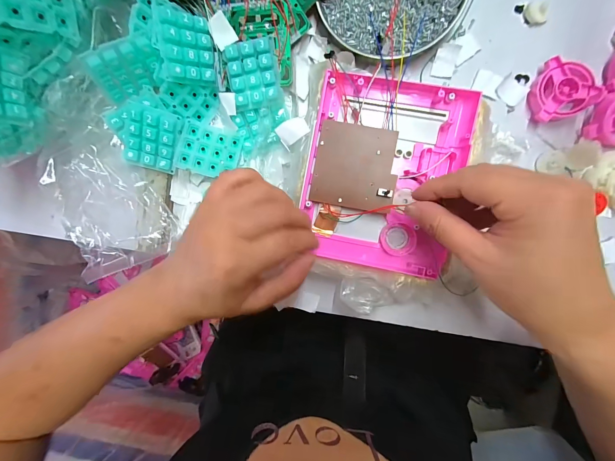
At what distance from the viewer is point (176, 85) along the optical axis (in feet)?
0.882

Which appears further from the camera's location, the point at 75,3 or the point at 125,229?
the point at 125,229

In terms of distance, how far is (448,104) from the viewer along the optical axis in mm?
246

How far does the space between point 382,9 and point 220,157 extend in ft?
0.687

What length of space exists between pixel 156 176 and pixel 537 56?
39.3 cm

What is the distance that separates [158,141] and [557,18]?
0.394 metres

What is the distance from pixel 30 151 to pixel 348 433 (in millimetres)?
364

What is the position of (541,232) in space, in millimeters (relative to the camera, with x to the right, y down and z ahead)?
(121, 1, 147)

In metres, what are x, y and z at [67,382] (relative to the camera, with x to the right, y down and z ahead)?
(-0.180, 0.114, 0.213)

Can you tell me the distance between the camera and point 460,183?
0.571 ft

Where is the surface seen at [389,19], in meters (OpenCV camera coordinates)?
(0.077, -0.200, 0.268)

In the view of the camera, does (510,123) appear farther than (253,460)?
Yes

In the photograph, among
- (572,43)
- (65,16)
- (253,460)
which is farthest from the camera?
(572,43)

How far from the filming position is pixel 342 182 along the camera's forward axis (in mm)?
256

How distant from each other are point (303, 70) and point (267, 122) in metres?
0.063

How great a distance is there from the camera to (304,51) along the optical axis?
0.280 m

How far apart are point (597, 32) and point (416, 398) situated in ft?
1.374

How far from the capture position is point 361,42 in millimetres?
271

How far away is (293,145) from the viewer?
26.6cm

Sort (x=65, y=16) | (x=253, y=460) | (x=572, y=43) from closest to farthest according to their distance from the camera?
(x=253, y=460) < (x=65, y=16) < (x=572, y=43)

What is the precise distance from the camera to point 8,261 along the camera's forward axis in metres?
0.758

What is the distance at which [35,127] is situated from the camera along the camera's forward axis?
253 mm
